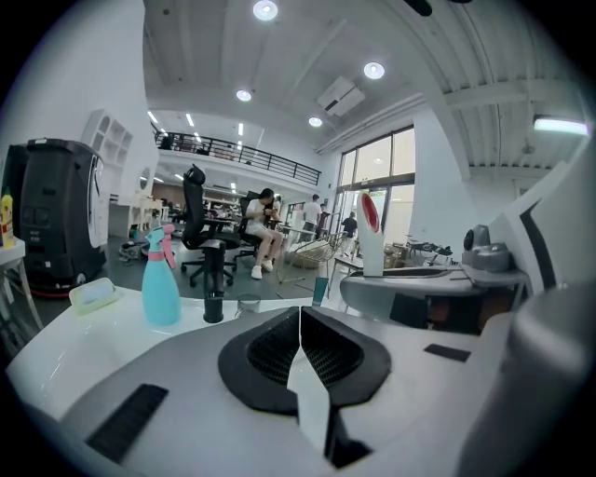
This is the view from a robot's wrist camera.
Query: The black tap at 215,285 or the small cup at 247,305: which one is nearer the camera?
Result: black tap
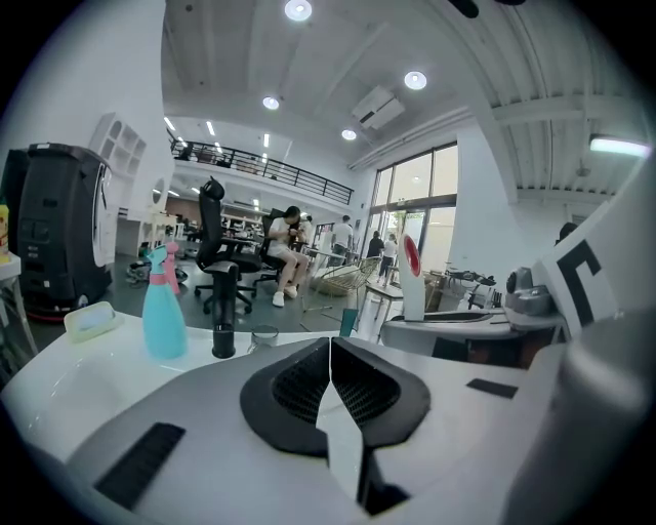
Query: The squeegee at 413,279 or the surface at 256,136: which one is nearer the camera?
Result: squeegee at 413,279
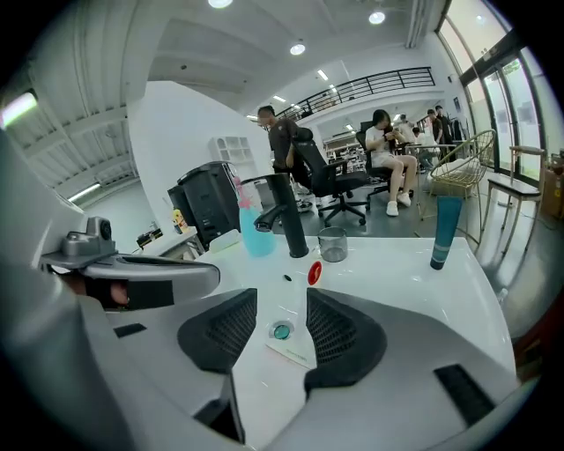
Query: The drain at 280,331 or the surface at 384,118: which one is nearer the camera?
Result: drain at 280,331
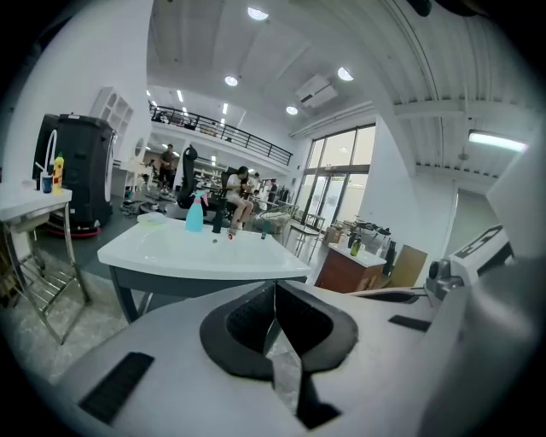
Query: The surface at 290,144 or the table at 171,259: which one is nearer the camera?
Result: table at 171,259
